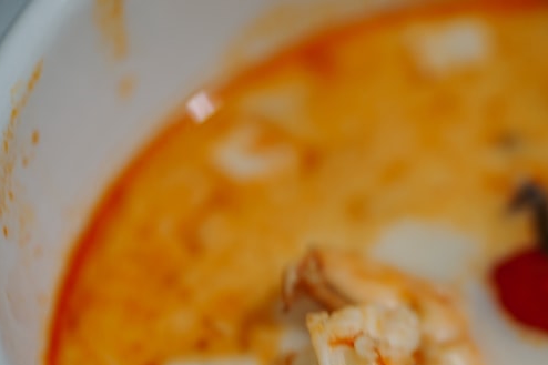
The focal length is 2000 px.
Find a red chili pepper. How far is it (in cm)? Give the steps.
Position in the image: (540, 269)
Edges: (536, 183), (545, 332)
Span in the image = √((545 - 536)² + (332 - 183)²) = 149 px
Real span ≈ 2.3 cm
Distance from the camera = focal length · real span / span in the image = 2000 · 2.3 / 149 = 30.9 cm
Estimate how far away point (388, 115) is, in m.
0.348
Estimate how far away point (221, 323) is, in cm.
31.5
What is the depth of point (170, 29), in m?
0.337
